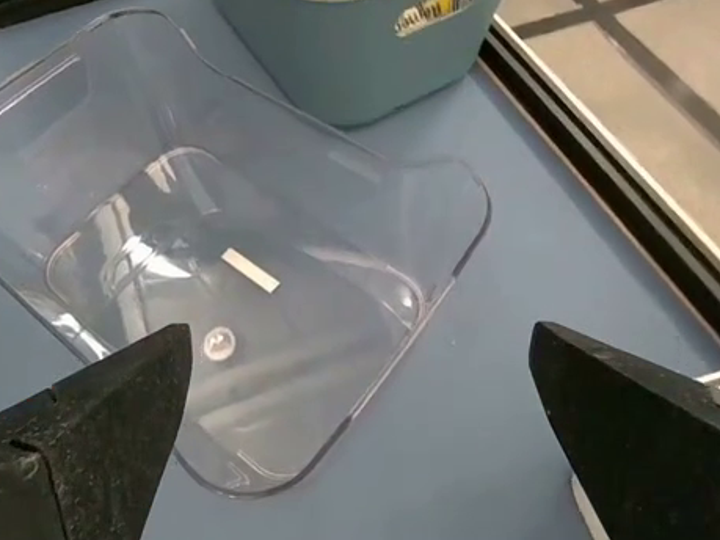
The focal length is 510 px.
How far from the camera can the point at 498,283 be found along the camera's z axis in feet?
1.06

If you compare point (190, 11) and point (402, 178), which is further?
point (190, 11)

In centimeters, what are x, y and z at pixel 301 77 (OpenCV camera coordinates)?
(-4.0, -13.1, 34.4)

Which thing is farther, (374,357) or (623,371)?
(374,357)

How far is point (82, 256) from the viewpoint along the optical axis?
1.079 feet

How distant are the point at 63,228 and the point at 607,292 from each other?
0.35 metres

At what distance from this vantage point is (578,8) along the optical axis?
5.825ft

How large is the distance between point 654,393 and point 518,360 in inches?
9.03

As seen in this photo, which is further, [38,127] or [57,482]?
[38,127]

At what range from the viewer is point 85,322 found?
307mm

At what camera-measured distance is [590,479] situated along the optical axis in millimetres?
91

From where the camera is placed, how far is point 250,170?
36.3 cm

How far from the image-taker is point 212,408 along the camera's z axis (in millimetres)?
283

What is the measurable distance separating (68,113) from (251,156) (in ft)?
0.40

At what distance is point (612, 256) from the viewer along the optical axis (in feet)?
1.09

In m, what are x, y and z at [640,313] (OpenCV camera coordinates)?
(0.165, 0.025, 0.313)

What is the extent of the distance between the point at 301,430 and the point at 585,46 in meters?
1.79
